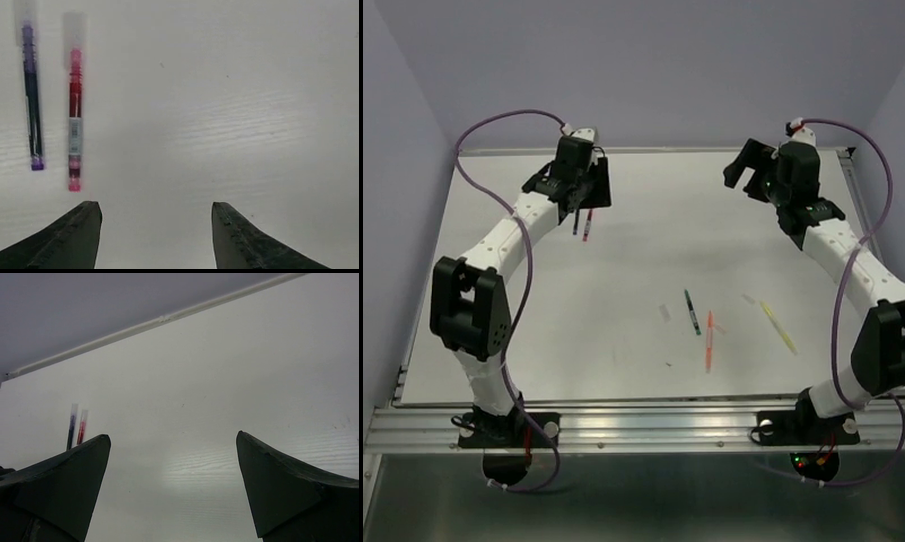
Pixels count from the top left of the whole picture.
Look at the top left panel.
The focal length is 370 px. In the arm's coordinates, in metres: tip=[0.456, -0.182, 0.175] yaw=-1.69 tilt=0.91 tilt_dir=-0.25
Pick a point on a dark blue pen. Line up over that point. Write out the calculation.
Dark blue pen: at (31, 91)
Where the gripper would land: (129, 188)
Gap right in the image ~ -0.076 m
Gap up in the image ~ 0.077 m
Image right, in the arm's axes = (cos(yaw), sin(yaw)) = (cos(-1.69), sin(-1.69)) = (-0.119, -0.993)
Image up, in the arm's axes = (-sin(yaw), cos(yaw)) = (0.993, -0.119)
Move = gap right * image right + gap up * image up = -0.076 * (-0.119, -0.993) + 0.077 * (0.993, -0.119) = (0.086, 0.066) m
Goal = tip + move = (0.456, -0.182) + (0.086, 0.066) = (0.542, -0.116) m
Distance to move = sqrt(0.086**2 + 0.066**2) = 0.108 m
Lined up before moving (within 0.02 m)? 0.108 >= 0.02, so no
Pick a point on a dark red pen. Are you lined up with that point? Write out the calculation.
Dark red pen: at (75, 106)
Where the gripper would land: (129, 188)
Gap right in the image ~ -0.042 m
Gap up in the image ~ 0.066 m
Image right, in the arm's axes = (cos(yaw), sin(yaw)) = (cos(-1.69), sin(-1.69)) = (-0.119, -0.993)
Image up, in the arm's axes = (-sin(yaw), cos(yaw)) = (0.993, -0.119)
Move = gap right * image right + gap up * image up = -0.042 * (-0.119, -0.993) + 0.066 * (0.993, -0.119) = (0.071, 0.034) m
Goal = tip + move = (0.456, -0.182) + (0.071, 0.034) = (0.527, -0.148) m
Distance to move = sqrt(0.071**2 + 0.034**2) = 0.079 m
Lined up (within 0.02 m)? 0.079 >= 0.02, so no
